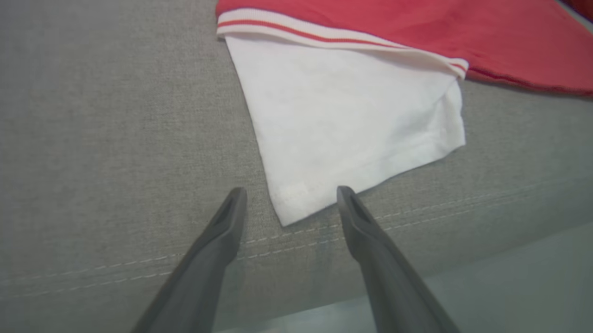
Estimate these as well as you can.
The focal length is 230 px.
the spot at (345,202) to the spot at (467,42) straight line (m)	0.183
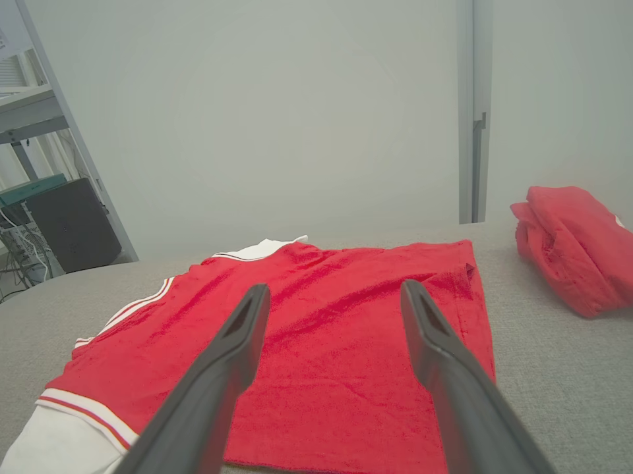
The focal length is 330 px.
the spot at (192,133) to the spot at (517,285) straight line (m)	0.790
